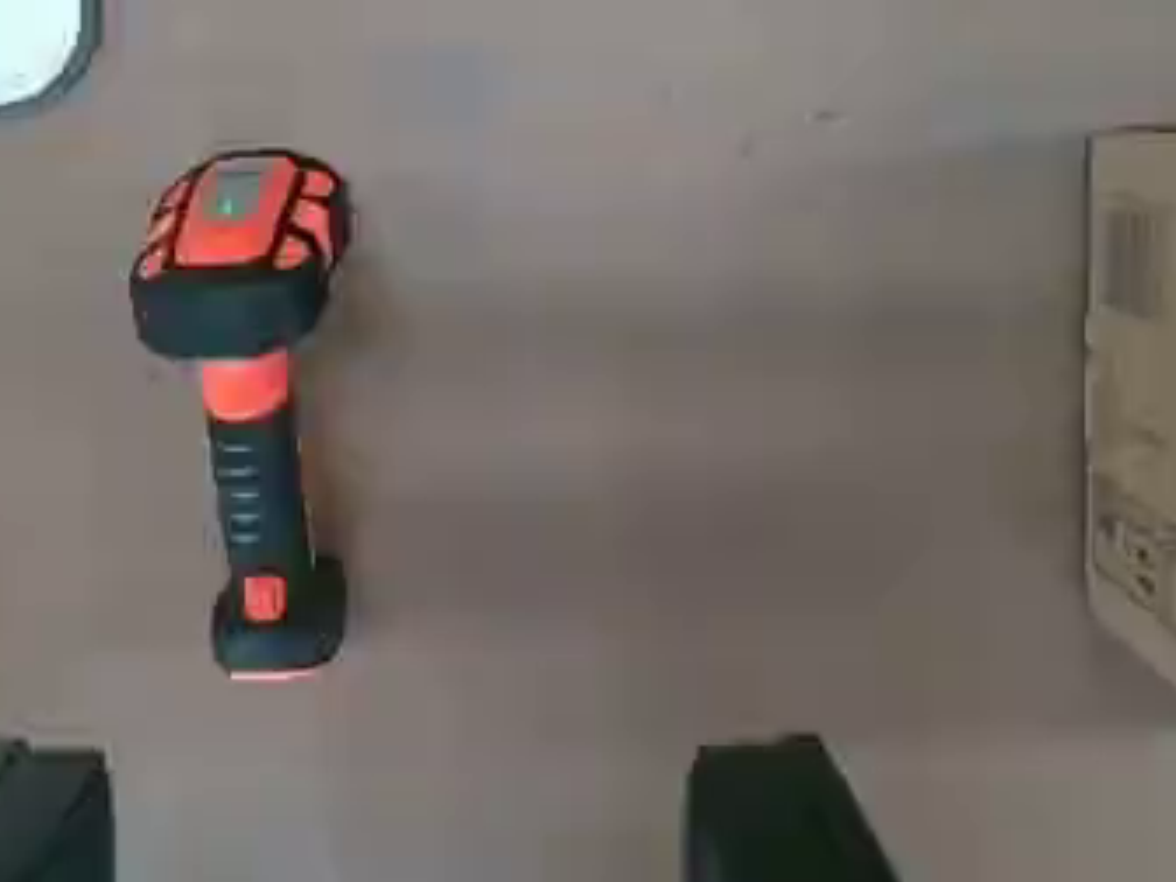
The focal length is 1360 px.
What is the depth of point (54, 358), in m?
0.565
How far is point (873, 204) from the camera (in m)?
0.544
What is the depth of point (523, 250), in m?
0.551
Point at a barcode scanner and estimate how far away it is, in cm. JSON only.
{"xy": [246, 246], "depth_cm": 47.6}
